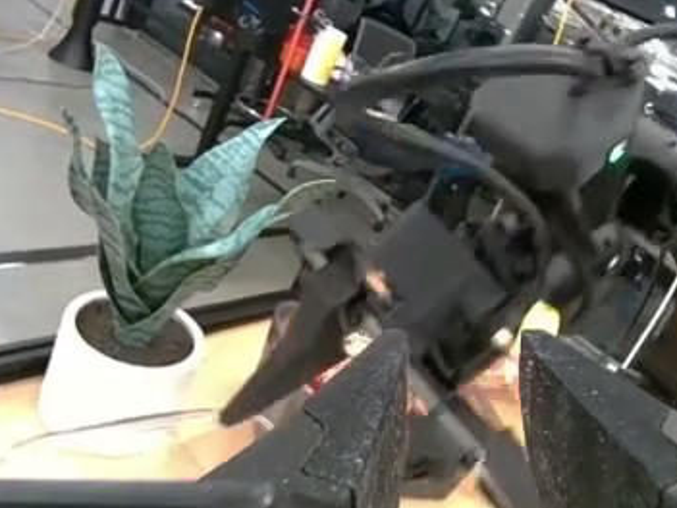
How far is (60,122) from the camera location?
2.994 meters

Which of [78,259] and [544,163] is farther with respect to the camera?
[78,259]

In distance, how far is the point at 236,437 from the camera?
0.505m

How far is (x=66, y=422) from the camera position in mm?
437

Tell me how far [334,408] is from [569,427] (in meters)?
0.030

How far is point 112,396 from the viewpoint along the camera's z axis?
42.4 cm

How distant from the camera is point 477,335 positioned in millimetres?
281

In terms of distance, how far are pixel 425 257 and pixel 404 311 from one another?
0.089ft

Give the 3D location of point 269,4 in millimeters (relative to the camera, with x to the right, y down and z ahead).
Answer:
(-264, -974, 2460)

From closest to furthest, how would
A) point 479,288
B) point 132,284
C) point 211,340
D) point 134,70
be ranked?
point 479,288 < point 132,284 < point 211,340 < point 134,70

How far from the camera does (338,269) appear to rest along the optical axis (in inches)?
12.70

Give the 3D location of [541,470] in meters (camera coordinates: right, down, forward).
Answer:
(0.030, 0.032, 0.091)

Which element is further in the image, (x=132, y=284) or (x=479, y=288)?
(x=132, y=284)

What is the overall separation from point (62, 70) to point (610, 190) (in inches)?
150.16

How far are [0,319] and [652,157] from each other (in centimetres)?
182.7

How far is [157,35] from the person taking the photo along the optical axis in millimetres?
4166

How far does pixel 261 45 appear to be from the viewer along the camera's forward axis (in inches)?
97.50

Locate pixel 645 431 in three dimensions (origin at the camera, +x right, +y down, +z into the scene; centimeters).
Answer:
(3.4, 2.0, 6.5)

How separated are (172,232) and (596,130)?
0.887 ft

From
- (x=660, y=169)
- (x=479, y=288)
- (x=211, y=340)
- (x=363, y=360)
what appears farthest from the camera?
(x=211, y=340)

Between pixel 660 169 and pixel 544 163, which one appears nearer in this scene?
pixel 544 163

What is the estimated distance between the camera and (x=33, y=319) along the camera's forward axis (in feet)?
6.039

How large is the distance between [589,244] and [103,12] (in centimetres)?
430.8
